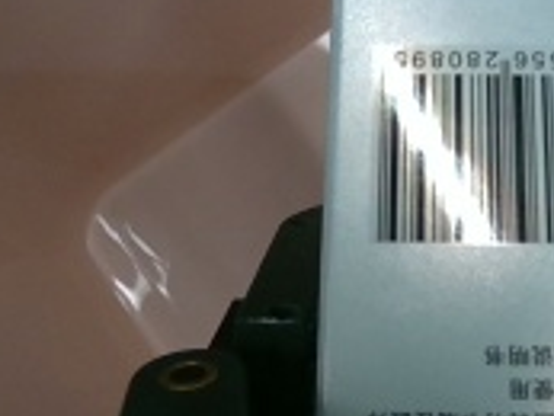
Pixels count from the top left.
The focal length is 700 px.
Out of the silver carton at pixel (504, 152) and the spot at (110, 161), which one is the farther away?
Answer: spot at (110, 161)
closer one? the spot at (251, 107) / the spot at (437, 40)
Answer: spot at (437, 40)
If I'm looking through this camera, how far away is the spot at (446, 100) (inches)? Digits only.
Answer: 2.9
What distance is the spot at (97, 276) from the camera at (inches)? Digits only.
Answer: 9.3
